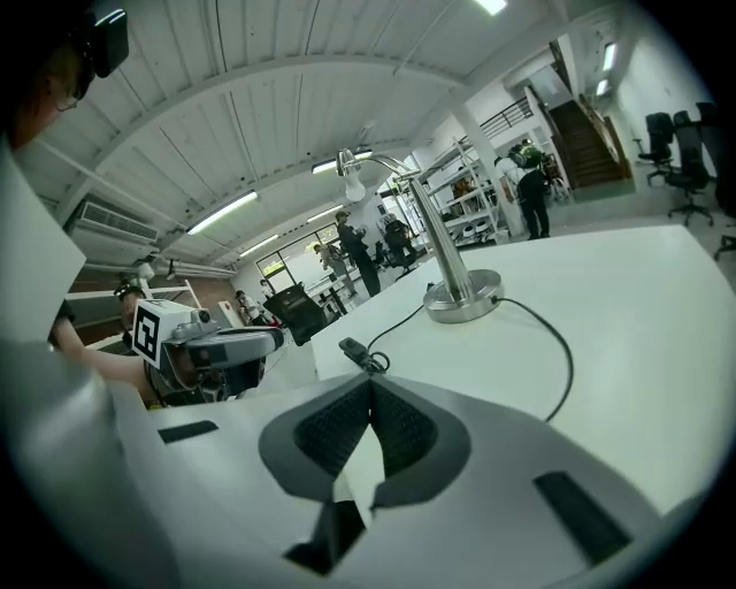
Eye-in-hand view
[request] distance camera the surface at (307, 321)
A rough figure will do.
[reply] Looks like 167 cm.
[request] How much further away from here is the surface at (223, 199) than the surface at (273, 440)? A rough figure will do.
[reply] Depth difference is 208 cm.
[request] In terms of distance to the camera, which is greater: the surface at (342, 358) or the surface at (239, 168)?
[reply] The surface at (239, 168) is the farther one.
